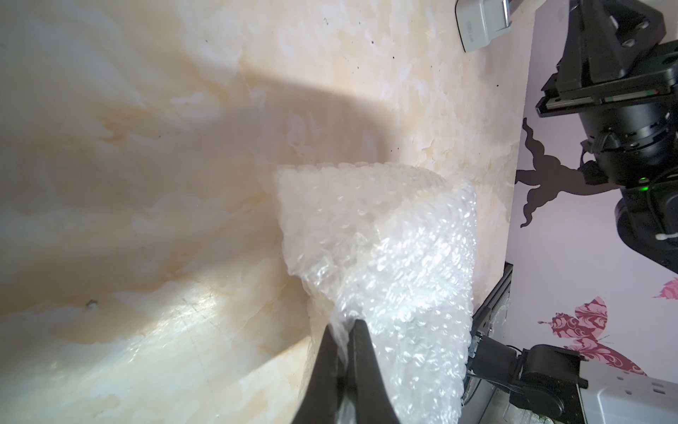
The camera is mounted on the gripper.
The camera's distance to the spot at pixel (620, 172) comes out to 252 mm.
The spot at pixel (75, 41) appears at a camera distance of 74 mm.
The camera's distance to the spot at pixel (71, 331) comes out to 82 mm.
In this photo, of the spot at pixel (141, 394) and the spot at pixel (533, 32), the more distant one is the spot at pixel (533, 32).
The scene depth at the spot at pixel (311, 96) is 137 mm.
